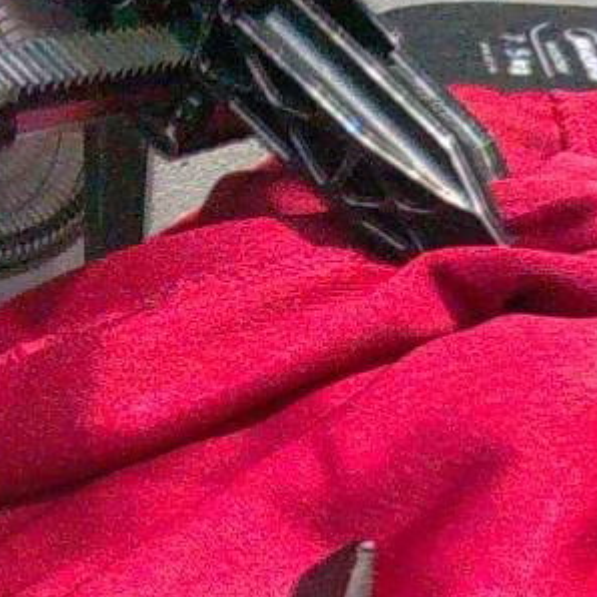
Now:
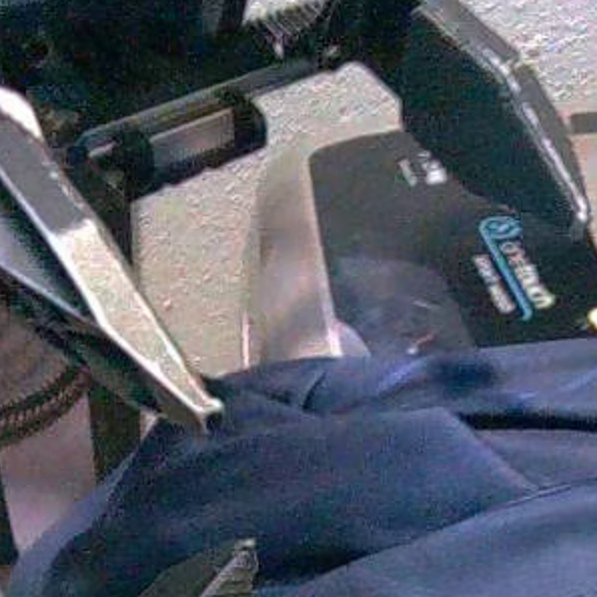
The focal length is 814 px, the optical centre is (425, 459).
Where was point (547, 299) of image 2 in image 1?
out of view
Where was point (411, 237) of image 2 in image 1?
hidden
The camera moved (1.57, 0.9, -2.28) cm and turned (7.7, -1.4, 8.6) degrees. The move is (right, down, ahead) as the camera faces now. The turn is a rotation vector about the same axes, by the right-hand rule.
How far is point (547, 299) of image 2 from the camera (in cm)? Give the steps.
Match in image 1: out of view, so can't triangulate
Estimated depth: about 22.4 cm
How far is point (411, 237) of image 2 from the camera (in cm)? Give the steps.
Match in image 1: hidden, so can't triangulate
Estimated depth: about 24.9 cm
